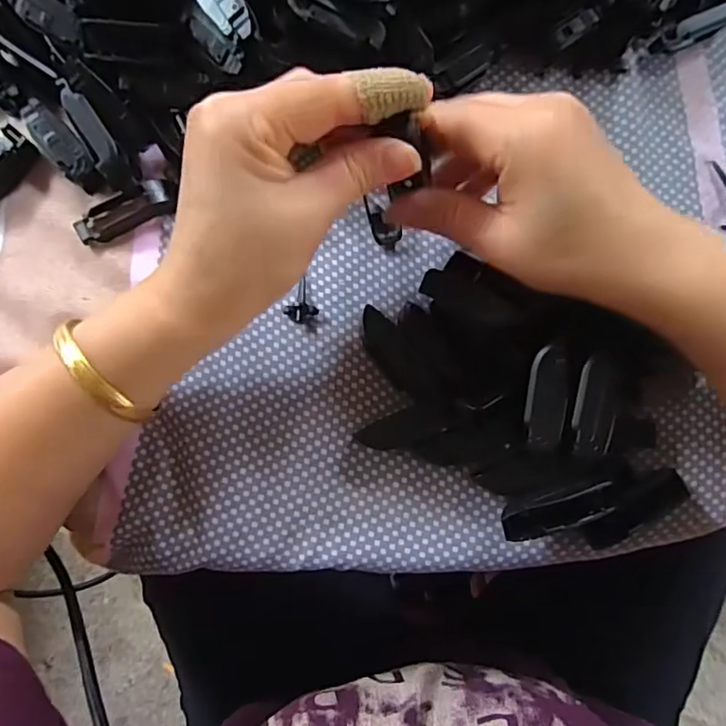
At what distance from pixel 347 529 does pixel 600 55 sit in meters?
0.294

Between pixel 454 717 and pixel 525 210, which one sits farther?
pixel 454 717

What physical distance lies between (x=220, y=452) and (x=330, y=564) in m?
0.080

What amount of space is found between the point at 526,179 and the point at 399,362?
0.111 meters

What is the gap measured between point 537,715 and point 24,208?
375mm

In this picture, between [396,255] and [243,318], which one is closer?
[243,318]

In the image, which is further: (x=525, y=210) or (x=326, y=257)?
(x=326, y=257)

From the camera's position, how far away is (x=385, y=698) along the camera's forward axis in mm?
294

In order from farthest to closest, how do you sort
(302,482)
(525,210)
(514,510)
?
1. (302,482)
2. (514,510)
3. (525,210)

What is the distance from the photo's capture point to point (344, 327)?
0.294m

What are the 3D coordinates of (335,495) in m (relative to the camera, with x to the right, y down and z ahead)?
(-0.014, 0.068, 0.282)

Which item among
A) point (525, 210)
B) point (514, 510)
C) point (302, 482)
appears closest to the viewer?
point (525, 210)

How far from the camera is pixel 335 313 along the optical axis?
0.296 m

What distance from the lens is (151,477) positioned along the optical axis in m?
0.278

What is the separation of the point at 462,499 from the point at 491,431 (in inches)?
1.49

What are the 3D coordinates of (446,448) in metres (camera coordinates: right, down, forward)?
(0.043, 0.045, 0.287)

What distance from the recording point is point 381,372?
29.1cm

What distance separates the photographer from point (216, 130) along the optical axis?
0.192 m

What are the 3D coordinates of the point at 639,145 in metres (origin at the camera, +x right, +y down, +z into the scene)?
(0.152, -0.119, 0.318)

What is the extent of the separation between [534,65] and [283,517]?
28.0 cm

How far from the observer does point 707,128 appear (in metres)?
0.324

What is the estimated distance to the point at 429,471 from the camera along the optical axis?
0.285m

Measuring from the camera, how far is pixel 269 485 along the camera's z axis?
0.921 ft
